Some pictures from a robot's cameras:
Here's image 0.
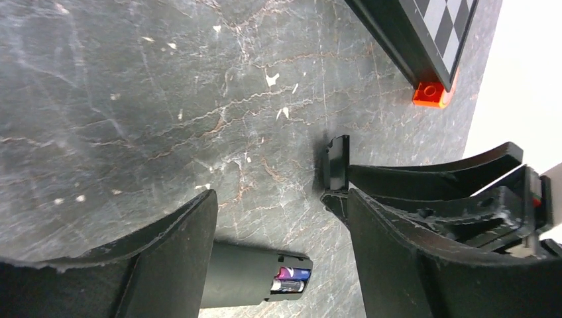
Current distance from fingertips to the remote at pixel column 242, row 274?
6.9 cm.

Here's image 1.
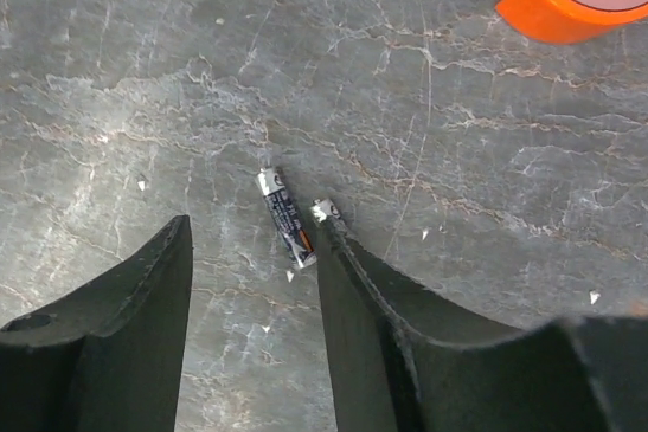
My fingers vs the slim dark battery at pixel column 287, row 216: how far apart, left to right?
Right: 1.2 cm.

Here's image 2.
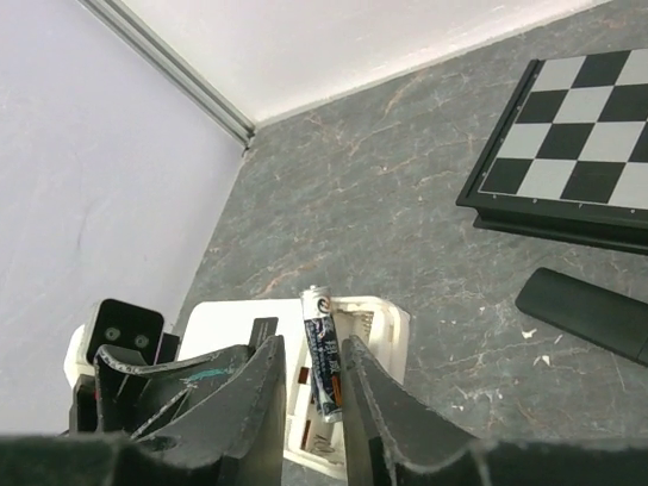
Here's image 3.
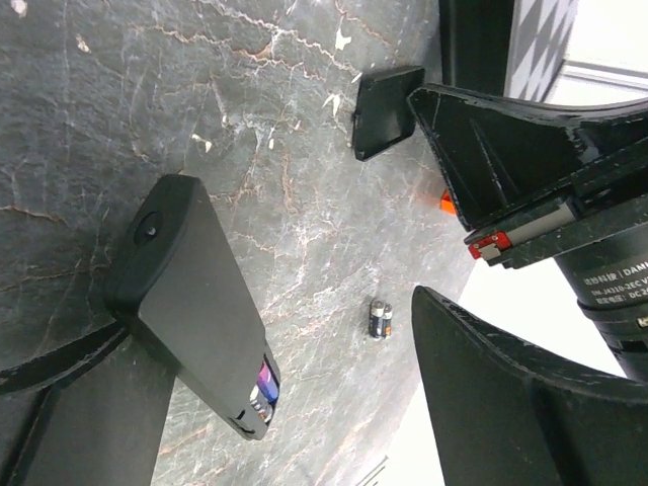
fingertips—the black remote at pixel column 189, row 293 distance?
4.8 cm.

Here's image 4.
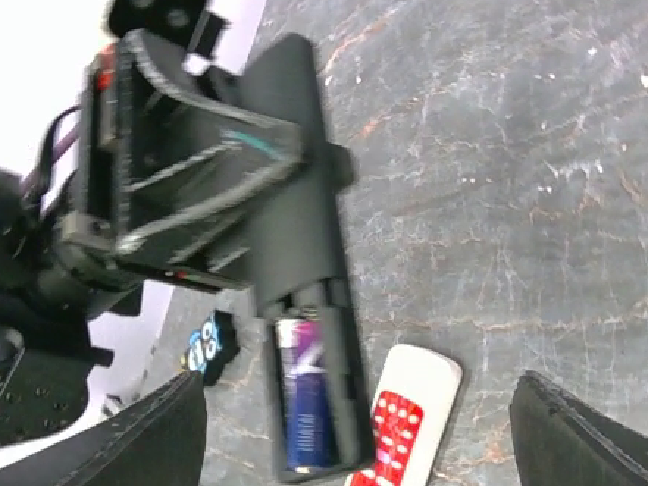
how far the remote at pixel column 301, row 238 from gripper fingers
6.4 cm.

